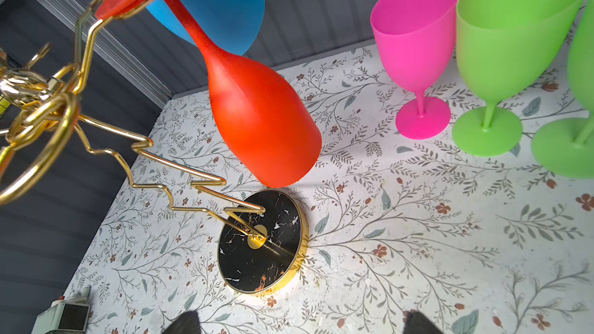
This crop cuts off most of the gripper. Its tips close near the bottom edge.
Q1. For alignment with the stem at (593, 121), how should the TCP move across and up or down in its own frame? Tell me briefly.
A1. The gripper should go 284 millimeters right and 29 millimeters up.

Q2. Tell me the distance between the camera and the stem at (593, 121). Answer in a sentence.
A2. The distance between the lens and the stem at (593, 121) is 240 millimeters.

